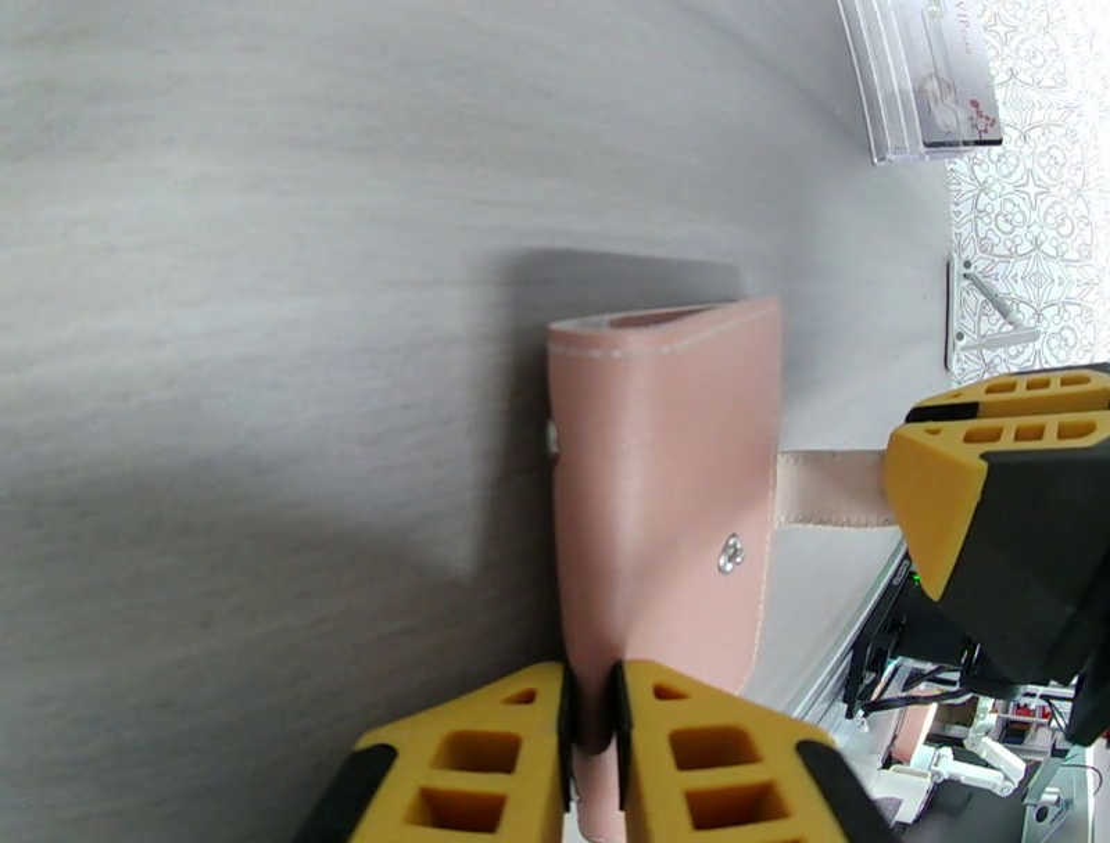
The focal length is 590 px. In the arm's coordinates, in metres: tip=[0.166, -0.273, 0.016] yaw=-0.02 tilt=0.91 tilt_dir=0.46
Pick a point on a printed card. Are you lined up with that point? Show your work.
Printed card: pixel (944, 106)
Spot straight below the gripper: (589, 692)
Gap right in the image ≈ 0.239 m
Gap up in the image ≈ 0.192 m
Image right, in the arm's axes = (cos(yaw), sin(yaw)) = (cos(-0.02), sin(-0.02)) = (1.000, -0.020)
Image up, in the arm's axes = (-sin(yaw), cos(yaw)) = (0.020, 1.000)
Move = gap right · image right + gap up · image up = 0.239 · (1.000, -0.020) + 0.192 · (0.020, 1.000) = (0.243, 0.187) m
Target = tip + move = (0.166, -0.273) + (0.243, 0.187) = (0.409, -0.086) m
Distance to move = √(0.243² + 0.187²) = 0.307 m
Lined up (within 0.02 m)? 0.307 ≥ 0.02, so no
